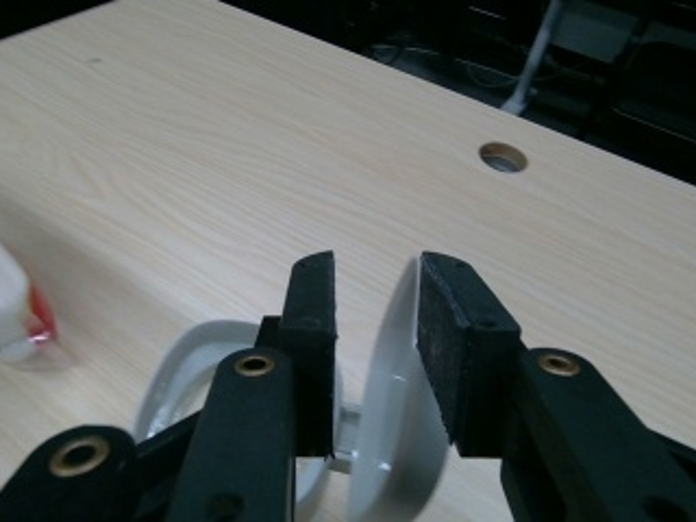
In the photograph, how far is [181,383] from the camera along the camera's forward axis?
0.643 feet

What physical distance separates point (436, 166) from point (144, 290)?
0.928 feet

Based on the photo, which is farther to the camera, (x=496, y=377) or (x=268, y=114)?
(x=268, y=114)

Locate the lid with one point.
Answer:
[396, 423]

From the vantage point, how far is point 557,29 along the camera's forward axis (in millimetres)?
1518

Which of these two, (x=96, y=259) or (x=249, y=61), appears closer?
(x=96, y=259)

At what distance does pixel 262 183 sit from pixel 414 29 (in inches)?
70.12

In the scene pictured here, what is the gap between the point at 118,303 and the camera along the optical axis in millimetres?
321

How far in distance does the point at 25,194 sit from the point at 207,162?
0.489ft

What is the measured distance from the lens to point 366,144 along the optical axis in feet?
1.529

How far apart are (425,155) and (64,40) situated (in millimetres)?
442

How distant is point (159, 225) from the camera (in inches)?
14.57

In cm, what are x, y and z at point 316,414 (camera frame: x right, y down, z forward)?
(-0.5, 2.5, 7.7)

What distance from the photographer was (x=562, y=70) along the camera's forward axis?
6.021 ft

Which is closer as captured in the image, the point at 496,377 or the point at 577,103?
the point at 496,377

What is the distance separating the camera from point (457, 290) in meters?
0.086

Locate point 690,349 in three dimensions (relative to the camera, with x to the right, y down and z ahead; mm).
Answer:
(248, 64, 346)

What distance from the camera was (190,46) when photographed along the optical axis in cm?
55.8
